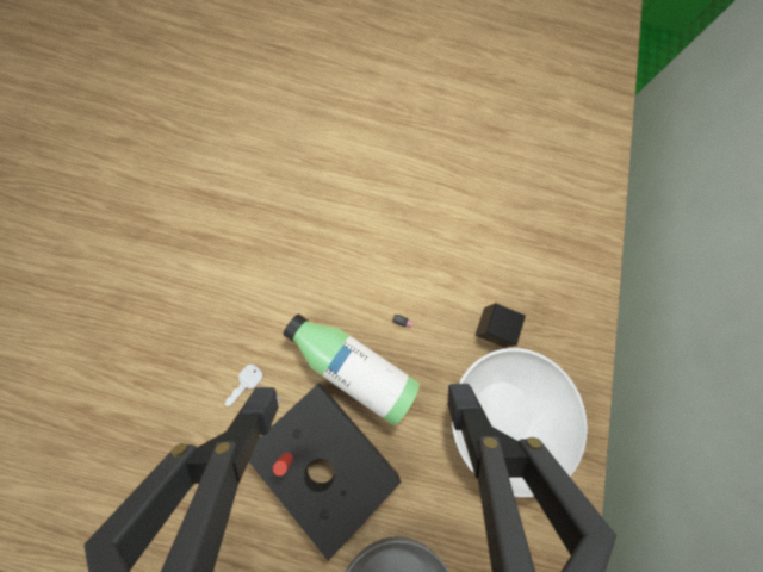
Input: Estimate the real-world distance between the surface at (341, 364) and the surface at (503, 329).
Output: 18.9 cm
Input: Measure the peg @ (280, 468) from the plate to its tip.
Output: 2.8 cm
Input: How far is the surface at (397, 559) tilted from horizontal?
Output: 0°
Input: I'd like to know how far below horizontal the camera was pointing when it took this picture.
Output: 76°
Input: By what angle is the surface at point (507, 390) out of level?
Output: 1°
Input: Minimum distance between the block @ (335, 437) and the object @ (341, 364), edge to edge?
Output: 1.0 cm
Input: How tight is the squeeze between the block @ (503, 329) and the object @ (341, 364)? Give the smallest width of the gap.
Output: 9.5 cm
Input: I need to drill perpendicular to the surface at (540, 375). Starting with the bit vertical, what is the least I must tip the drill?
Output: 46°
